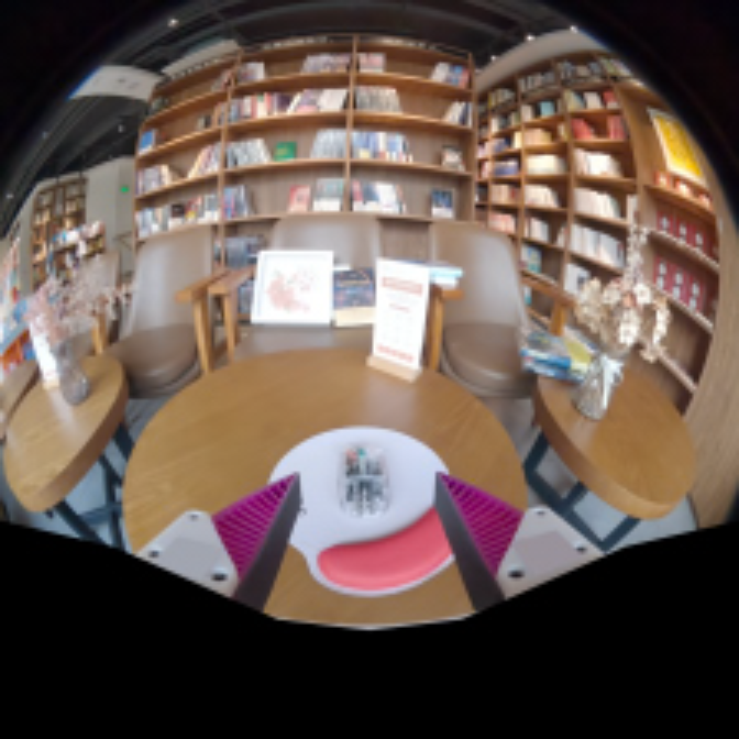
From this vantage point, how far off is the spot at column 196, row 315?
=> 81.5 cm.
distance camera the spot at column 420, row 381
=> 56.0 cm.
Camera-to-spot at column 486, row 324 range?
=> 114.4 cm.
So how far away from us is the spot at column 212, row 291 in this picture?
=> 77.2 cm.
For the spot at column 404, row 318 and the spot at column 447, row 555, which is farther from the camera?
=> The spot at column 404, row 318.
